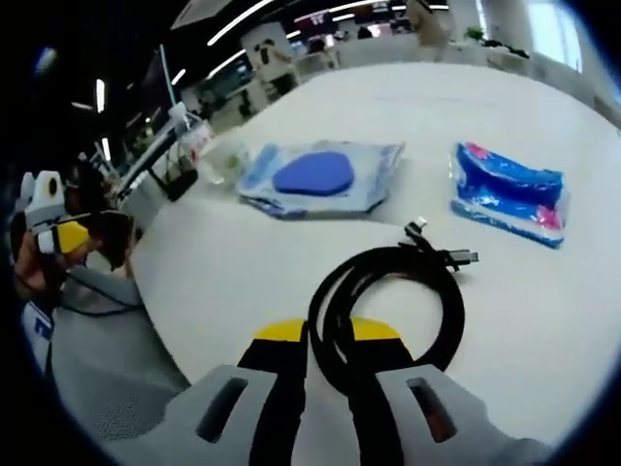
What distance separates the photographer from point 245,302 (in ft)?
0.55

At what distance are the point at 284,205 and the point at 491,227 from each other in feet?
0.68

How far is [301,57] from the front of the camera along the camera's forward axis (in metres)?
1.98

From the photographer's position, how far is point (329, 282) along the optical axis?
0.15 m

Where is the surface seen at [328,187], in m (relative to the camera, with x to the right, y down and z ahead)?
(0.010, -0.042, 0.210)

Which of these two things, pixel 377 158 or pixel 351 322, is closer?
pixel 351 322

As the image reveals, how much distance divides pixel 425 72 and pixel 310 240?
704 millimetres

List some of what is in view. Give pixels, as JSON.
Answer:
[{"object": "clear bag", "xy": [224, 162]}, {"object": "blue packet", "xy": [509, 192]}]

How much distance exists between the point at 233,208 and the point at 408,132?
271 mm

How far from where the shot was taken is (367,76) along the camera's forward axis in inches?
22.55

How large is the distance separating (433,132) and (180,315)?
15.74 inches

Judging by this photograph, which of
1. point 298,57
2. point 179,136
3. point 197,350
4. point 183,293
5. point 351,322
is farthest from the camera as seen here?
point 298,57

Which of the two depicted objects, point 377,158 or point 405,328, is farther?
point 377,158

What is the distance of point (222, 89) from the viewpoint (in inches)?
133.24

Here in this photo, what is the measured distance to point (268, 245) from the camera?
0.668ft

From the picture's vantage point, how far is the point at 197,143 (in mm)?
285

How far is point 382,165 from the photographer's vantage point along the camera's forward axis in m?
0.20

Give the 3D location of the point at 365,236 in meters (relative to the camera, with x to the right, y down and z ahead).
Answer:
(0.039, 0.007, 0.171)
